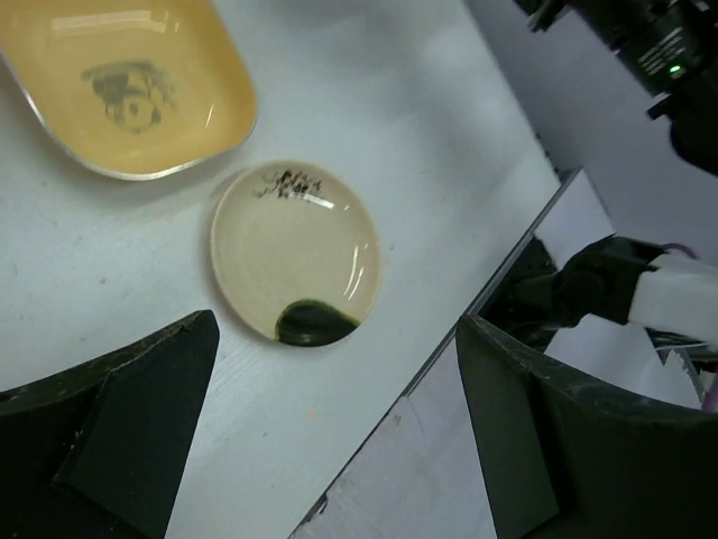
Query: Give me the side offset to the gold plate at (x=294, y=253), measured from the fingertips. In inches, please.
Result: Should be 1.6 inches left.
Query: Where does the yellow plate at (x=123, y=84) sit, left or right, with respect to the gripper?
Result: My answer: left.
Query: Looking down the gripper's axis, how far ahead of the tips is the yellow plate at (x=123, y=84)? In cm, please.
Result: Roughly 21.4 centimeters.
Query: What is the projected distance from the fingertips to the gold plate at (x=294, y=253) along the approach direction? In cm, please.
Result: 16.0 centimeters from the fingertips.
